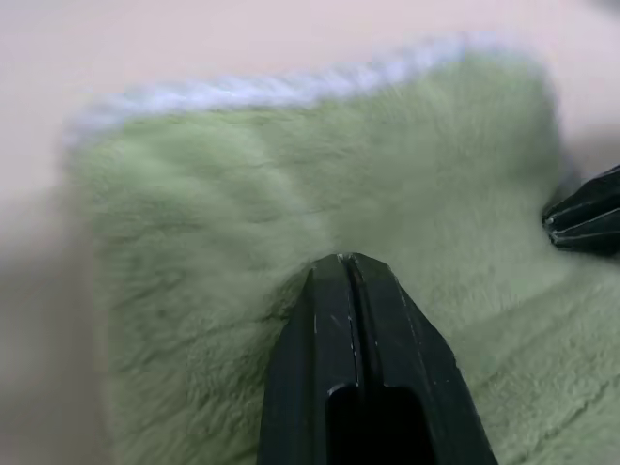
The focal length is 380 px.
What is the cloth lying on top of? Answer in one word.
Table
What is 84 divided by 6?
It's 14
What distance is the spot at pixel column 493, row 418 from the camera at? Round it. Reply in plain English.
The camera sees the spot at pixel column 493, row 418 at a depth of 7cm.
Which of these is closer to the viewer: the towel located at column 320, row 184 or the spot at pixel column 254, row 359? Reply in plain English.
When the towel located at column 320, row 184 and the spot at pixel column 254, row 359 are compared by distance to the camera, the closer is the spot at pixel column 254, row 359.
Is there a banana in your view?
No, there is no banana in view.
The spot at pixel column 527, row 372 or the spot at pixel column 470, row 168, which one's closer? Reply in plain English.
Between the spot at pixel column 470, row 168 and the spot at pixel column 527, row 372, the one that comes first in depth is the spot at pixel column 527, row 372.
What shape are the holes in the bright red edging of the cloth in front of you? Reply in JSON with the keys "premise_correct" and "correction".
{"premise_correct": false, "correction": "The cloth's edging is whitish, not bright red."}
what is distance of the spot at pixel column 397, row 218 to the camera
Round it. Reply in plain English.
The photo places the spot at pixel column 397, row 218 at a depth of 11cm.
